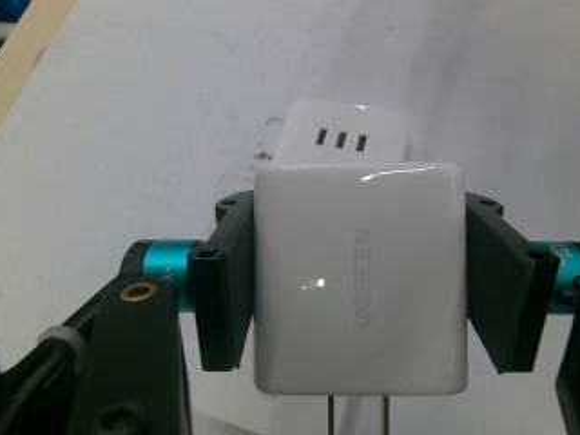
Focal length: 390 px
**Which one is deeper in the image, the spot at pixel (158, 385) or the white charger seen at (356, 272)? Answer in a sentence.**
Of the white charger seen at (356, 272) and the spot at pixel (158, 385), the camera is farther from the white charger seen at (356, 272).

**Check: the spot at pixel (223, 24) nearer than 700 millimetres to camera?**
yes

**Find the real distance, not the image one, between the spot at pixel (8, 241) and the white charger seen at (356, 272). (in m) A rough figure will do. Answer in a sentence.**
From the spot at pixel (8, 241) to the white charger seen at (356, 272) it is 0.35 metres.

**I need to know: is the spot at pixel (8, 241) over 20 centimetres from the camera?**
yes

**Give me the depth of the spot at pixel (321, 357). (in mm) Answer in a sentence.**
The spot at pixel (321, 357) has a depth from the camera of 89 millimetres.

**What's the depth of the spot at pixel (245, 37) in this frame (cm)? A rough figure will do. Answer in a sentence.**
The spot at pixel (245, 37) lies at roughly 36 centimetres from the camera.

